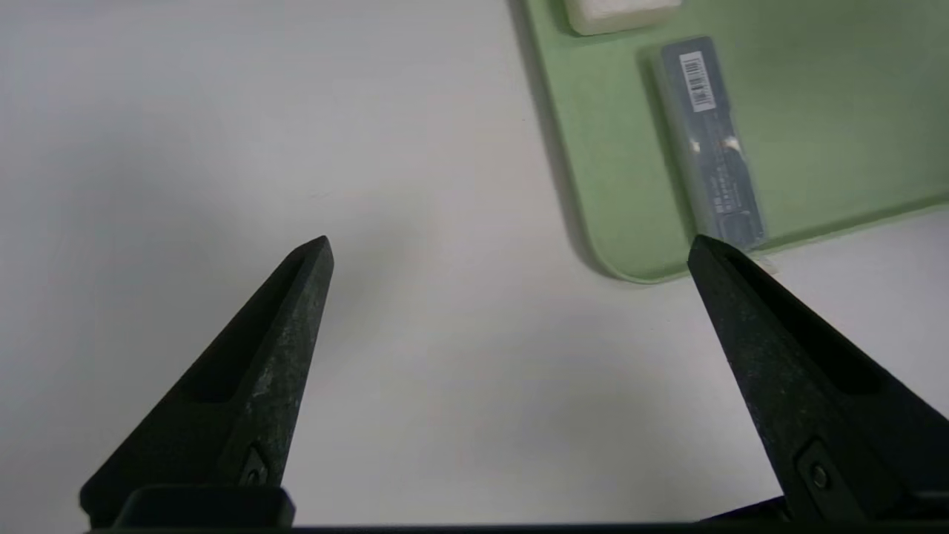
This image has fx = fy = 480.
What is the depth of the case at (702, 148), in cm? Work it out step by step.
Actual size ≈ 3.5 cm
Endpoints: (677, 156), (738, 139)
Size in the image = √((738 − 677)² + (156 − 139)²) = 63 px
Distance from the camera = focal length × actual size / size in the image = 480 × 3.5 / 63 = 26.7 cm
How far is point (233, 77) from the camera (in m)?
0.274
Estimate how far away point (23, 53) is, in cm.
26.7
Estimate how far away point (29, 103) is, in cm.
26.6
